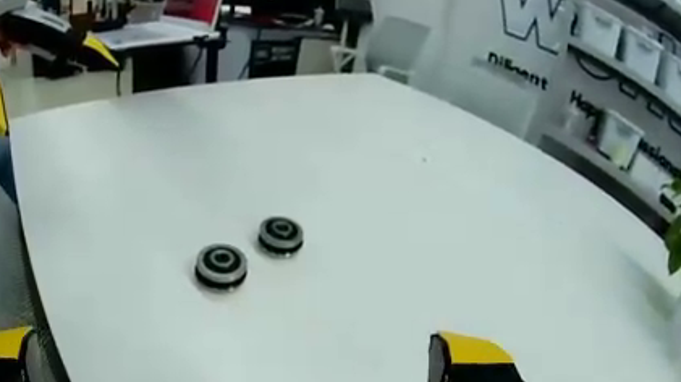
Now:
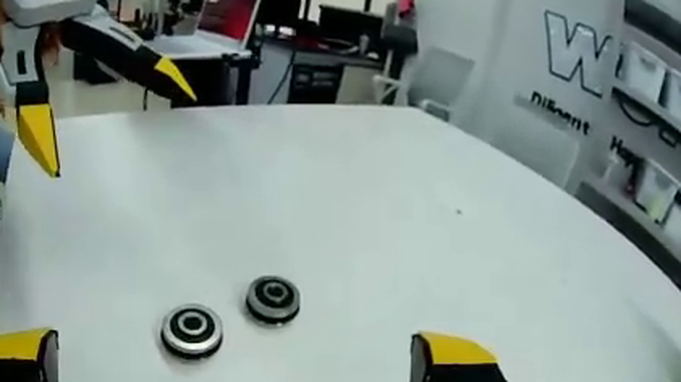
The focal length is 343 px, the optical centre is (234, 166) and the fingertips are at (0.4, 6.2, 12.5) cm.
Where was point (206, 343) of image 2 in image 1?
[235, 273]
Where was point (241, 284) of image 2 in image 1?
[252, 224]
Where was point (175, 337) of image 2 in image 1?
[209, 270]
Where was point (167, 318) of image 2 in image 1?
[199, 256]
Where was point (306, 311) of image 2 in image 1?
[309, 243]
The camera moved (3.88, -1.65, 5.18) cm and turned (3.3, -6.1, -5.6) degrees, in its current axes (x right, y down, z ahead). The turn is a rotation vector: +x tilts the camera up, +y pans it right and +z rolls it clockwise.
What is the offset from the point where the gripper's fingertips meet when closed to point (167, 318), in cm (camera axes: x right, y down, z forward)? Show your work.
In image 1: (199, 256)
Lens distortion: too large to triangulate
Estimated depth ≈ 22.0 cm
Right of the camera ≈ -4.7 cm
Down from the camera ≈ 10.5 cm
Offset = (right, down, depth) - fingertips = (-4.7, 10.5, 22.0) - (0.4, 6.2, 12.5) = (-5.1, 4.3, 9.5) cm
Would the fingertips close on that exact spot? no
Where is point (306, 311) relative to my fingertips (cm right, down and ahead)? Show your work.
In image 1: (309, 243)
Lens distortion: too large to triangulate
Estimated depth ≈ 26.2 cm
Right of the camera ≈ 6.0 cm
Down from the camera ≈ 12.0 cm
Offset = (right, down, depth) - fingertips = (6.0, 12.0, 26.2) - (0.4, 6.2, 12.5) = (5.6, 5.8, 13.7) cm
Would the fingertips close on that exact spot? no
